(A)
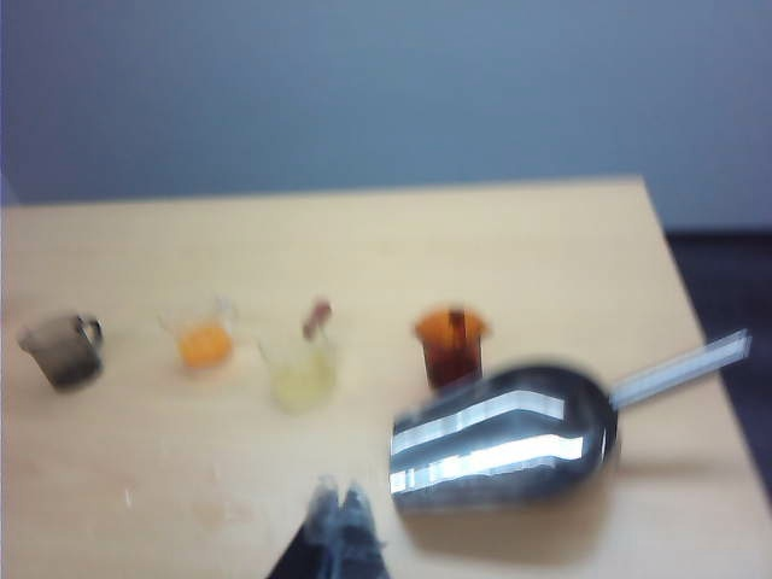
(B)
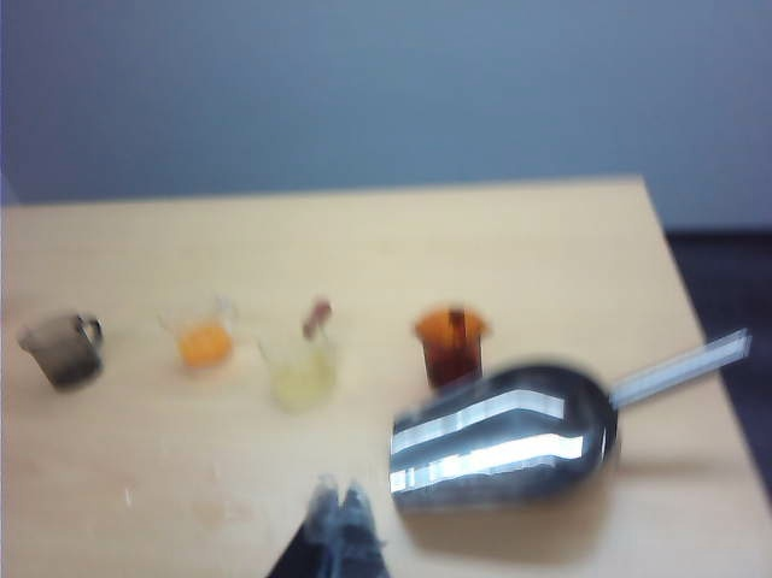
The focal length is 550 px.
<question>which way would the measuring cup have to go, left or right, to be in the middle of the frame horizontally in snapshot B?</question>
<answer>Right</answer>
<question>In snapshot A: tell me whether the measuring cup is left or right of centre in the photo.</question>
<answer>Left</answer>
